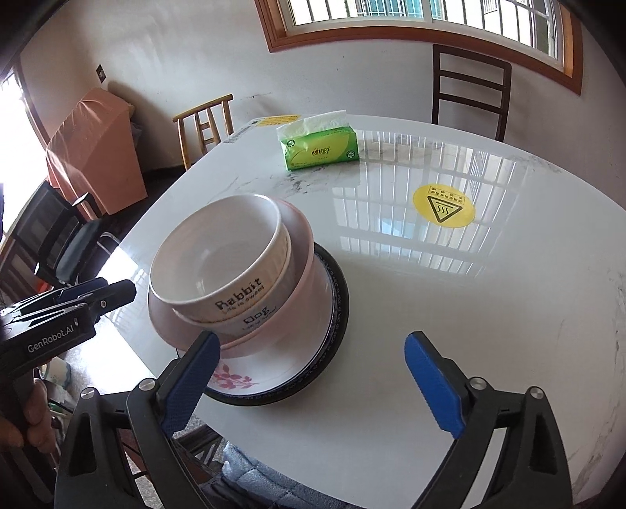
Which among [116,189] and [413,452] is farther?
[116,189]

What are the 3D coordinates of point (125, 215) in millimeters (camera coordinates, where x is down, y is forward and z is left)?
(-460, 1666, 1692)

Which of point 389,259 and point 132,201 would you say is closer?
point 389,259

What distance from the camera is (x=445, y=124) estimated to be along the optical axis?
845 millimetres

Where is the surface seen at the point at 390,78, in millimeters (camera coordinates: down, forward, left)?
(-829, 783, -348)

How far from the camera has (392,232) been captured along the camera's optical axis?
29.3cm

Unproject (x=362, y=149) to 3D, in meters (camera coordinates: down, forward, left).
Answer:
(-0.229, 0.427, -0.100)

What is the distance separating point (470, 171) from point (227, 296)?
0.442 meters

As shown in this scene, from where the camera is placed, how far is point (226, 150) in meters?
0.563

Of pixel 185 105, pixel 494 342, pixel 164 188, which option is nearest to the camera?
pixel 494 342

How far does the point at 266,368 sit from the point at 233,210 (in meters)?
0.149

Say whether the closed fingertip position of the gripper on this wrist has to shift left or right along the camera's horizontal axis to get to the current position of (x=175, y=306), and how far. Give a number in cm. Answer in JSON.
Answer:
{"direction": "left", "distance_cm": 8.7}

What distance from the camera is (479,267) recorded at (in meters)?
0.238

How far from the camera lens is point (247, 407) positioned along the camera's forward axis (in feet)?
0.659

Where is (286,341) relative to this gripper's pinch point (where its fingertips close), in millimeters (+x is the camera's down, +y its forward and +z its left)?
(35, 90, 25)

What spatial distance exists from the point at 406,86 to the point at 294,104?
59.5 cm

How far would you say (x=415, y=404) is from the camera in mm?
176

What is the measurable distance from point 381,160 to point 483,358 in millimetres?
358

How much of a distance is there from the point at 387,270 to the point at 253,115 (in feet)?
4.563

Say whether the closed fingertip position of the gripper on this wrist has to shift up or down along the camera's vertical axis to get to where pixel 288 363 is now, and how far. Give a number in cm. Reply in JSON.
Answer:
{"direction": "down", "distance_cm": 5.1}

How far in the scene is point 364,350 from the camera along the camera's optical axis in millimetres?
216

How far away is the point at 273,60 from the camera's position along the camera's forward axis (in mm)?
889

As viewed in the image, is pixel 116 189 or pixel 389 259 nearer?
pixel 389 259

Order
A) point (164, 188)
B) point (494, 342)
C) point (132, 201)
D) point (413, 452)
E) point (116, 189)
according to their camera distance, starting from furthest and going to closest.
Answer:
1. point (164, 188)
2. point (132, 201)
3. point (116, 189)
4. point (494, 342)
5. point (413, 452)

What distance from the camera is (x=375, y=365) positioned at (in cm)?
20.5

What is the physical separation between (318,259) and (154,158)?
8.377ft

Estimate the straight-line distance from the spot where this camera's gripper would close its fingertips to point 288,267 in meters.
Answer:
0.054
